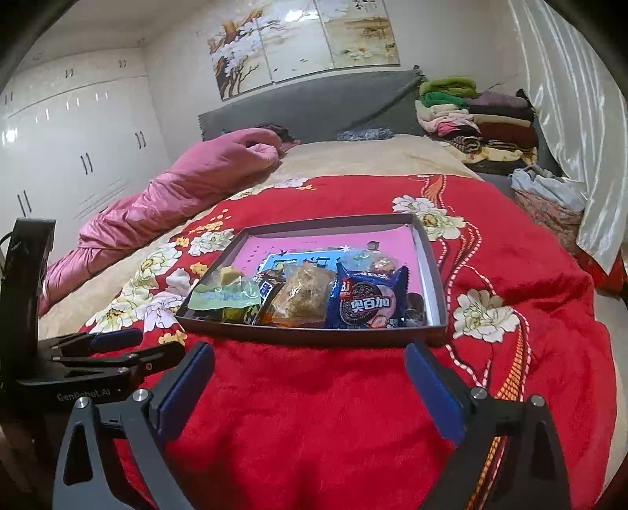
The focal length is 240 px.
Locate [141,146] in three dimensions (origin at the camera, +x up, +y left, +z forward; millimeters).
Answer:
(1476, 1950, 1966)

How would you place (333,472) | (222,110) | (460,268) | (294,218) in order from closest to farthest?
1. (333,472)
2. (460,268)
3. (294,218)
4. (222,110)

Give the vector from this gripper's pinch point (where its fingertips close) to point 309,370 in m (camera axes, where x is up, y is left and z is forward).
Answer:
(-0.050, 0.002, 0.079)

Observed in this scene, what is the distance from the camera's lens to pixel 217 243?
1.449 ft

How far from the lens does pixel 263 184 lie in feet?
2.847

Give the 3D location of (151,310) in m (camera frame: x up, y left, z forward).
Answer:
(-0.056, 0.247, 0.311)

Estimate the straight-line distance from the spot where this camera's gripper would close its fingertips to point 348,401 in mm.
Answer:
91

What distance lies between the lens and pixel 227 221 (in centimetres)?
55.4

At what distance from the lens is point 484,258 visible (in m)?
0.251

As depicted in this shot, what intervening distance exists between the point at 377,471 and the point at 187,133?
309.6cm

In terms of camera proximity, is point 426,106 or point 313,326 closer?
point 313,326

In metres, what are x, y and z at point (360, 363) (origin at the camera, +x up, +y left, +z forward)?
(-0.078, -0.043, 0.200)

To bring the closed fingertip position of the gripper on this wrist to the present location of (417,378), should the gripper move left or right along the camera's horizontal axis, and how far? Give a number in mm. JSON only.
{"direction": "right", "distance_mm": 49}

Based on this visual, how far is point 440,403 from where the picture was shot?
2.86 inches

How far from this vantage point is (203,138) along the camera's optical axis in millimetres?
2070

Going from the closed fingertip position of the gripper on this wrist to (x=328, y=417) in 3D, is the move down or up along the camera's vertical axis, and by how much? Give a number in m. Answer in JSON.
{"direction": "down", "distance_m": 0.080}

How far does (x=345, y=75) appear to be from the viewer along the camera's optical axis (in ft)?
5.037

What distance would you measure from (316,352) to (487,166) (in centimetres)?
164.6

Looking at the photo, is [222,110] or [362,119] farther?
[222,110]

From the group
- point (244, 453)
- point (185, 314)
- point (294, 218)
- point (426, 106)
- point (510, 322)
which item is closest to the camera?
point (244, 453)

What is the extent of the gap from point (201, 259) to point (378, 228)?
309 millimetres

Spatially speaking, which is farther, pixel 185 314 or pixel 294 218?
pixel 294 218

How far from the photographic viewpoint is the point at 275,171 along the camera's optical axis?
1021mm

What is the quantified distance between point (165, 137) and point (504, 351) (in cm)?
336.7

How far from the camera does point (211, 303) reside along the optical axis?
247mm

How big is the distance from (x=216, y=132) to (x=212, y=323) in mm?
2468

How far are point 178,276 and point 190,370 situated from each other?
34.9 centimetres
